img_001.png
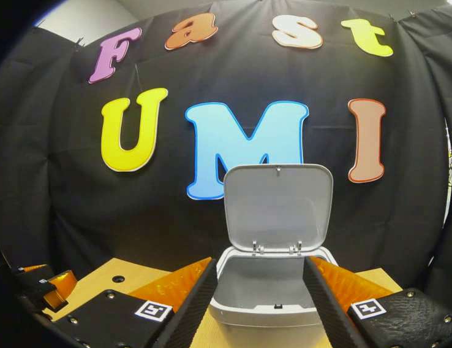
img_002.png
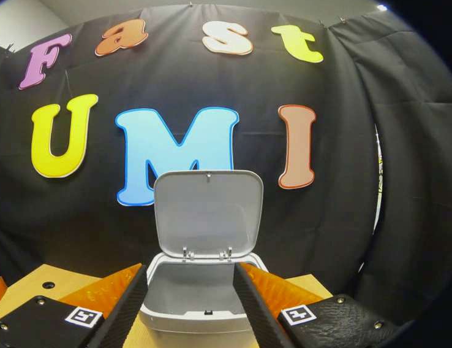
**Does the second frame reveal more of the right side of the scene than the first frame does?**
Yes.

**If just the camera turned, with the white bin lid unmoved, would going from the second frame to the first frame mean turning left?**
Yes.

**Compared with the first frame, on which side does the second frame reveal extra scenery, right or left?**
Right.

